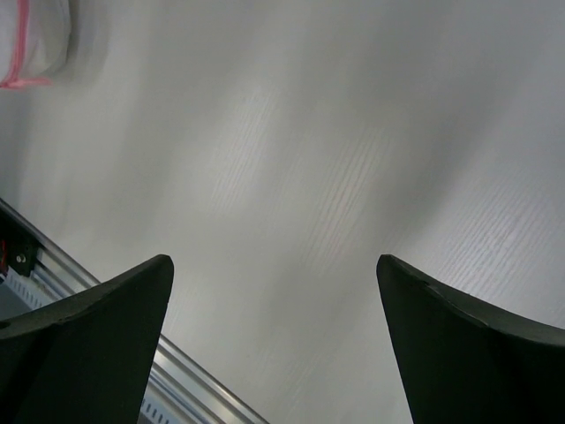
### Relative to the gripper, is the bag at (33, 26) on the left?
yes

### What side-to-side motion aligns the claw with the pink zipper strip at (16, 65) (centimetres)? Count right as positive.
-28.2

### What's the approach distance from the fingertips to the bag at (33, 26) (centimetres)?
30.7

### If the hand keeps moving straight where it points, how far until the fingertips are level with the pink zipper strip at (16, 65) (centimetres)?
28.1

